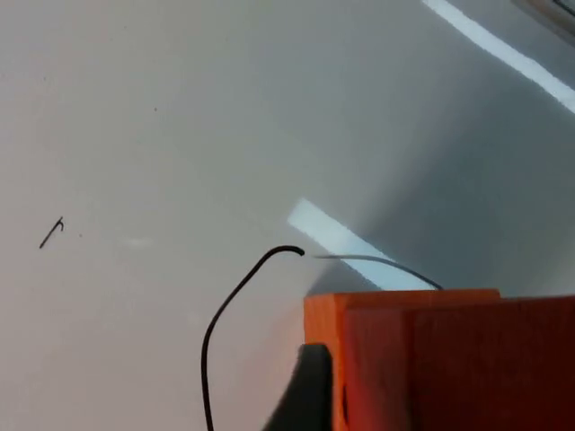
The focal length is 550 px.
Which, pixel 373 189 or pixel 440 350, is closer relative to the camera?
pixel 440 350

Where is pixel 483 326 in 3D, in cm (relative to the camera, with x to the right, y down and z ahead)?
(3.9, 2.0, 11.2)

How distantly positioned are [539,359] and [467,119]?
144 mm

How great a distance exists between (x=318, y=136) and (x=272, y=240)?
4.7 cm

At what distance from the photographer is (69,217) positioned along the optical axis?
7.97 inches

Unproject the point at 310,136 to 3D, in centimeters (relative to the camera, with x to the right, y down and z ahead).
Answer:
(0.8, -3.6, 22.1)

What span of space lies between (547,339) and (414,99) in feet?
0.462

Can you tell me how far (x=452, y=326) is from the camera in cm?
11.1

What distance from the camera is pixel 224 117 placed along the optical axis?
8.54 inches

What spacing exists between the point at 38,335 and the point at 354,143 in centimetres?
13.8

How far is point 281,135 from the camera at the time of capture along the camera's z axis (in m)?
0.219

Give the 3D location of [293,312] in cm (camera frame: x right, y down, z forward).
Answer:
(0.1, 3.3, 20.9)

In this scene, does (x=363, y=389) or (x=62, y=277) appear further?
(x=62, y=277)

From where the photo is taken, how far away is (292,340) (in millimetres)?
207

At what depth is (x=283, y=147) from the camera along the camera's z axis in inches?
8.60

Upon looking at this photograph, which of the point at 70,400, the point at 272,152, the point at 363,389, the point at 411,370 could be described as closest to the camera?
the point at 411,370

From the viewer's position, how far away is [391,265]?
8.55 inches

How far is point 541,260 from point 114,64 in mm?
188

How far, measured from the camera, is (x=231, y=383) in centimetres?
20.1

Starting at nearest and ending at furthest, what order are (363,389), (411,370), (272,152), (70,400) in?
(411,370), (363,389), (70,400), (272,152)

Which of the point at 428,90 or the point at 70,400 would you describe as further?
the point at 428,90

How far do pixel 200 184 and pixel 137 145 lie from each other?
1.09 inches

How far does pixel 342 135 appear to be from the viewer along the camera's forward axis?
0.223 meters
